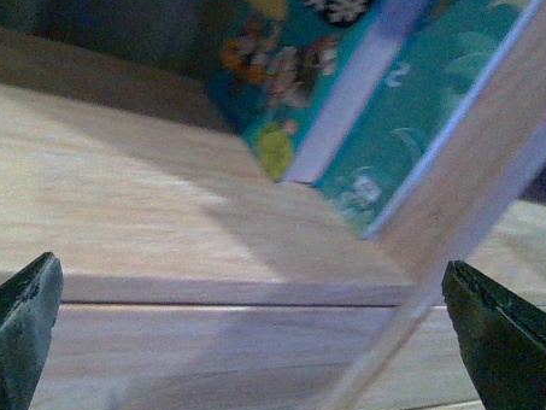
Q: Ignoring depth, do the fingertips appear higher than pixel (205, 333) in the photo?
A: Yes.
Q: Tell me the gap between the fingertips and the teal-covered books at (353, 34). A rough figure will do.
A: I'd put it at 25 cm.
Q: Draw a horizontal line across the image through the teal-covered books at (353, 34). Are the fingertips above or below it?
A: The fingertips appear below the teal-covered books at (353, 34) in the image.
